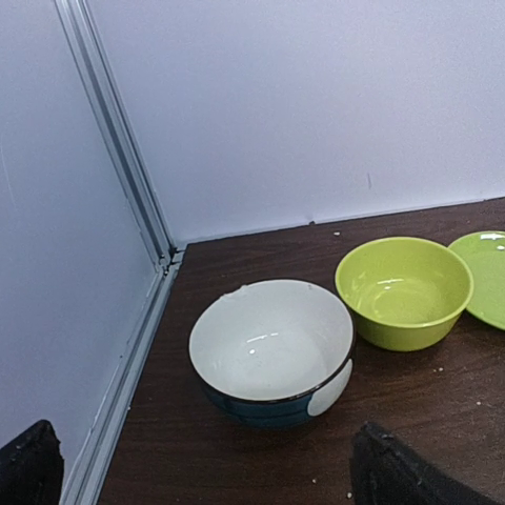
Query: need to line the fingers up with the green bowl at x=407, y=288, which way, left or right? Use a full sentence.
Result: The side of the gripper that the green bowl at x=407, y=288 is on is the right.
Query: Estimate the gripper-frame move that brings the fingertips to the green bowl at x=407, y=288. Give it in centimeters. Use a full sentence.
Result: The hand-frame displacement from the fingertips to the green bowl at x=407, y=288 is 18.1 centimeters to the right, 5.0 centimeters down and 18.6 centimeters forward.
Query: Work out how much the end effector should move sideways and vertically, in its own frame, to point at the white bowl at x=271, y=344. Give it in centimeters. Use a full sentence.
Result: The in-plane displacement from the gripper axis to the white bowl at x=271, y=344 amounts to 5.2 centimeters to the right and 8.2 centimeters down.
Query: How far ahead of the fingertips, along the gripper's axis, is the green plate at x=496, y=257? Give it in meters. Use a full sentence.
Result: The green plate at x=496, y=257 lies ahead of the gripper tips, along the gripper axis, by 0.200 meters.
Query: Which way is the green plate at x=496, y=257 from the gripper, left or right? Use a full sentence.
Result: The lateral correction needed for the green plate at x=496, y=257 is to the right.
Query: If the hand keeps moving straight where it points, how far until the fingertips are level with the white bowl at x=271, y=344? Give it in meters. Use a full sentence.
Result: Only counting the approach direction, the white bowl at x=271, y=344 is forward of the fingertip plane by 0.156 meters.
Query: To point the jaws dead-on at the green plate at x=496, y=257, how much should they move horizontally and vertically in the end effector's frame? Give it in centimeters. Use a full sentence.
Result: The alignment correction needed for the green plate at x=496, y=257 in the gripper's frame is 30.3 centimeters to the right and 2.4 centimeters down.
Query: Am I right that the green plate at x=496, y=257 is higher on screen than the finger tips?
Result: Yes.
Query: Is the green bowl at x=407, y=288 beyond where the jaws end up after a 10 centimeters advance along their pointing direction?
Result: Yes
